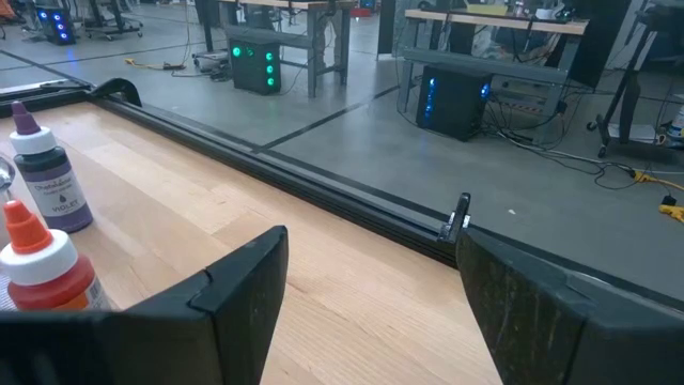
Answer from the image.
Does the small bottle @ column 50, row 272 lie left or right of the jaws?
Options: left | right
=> left
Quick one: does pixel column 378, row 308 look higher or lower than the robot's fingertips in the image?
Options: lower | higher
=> lower
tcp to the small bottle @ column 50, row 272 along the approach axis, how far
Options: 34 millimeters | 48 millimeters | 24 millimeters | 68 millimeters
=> 48 millimeters
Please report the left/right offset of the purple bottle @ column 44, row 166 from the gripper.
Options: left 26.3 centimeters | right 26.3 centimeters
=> left 26.3 centimeters
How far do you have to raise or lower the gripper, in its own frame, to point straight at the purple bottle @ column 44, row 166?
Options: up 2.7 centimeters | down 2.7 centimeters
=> down 2.7 centimeters
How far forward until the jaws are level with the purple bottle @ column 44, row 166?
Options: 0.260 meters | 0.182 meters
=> 0.182 meters
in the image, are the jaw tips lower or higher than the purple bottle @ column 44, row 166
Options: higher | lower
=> lower
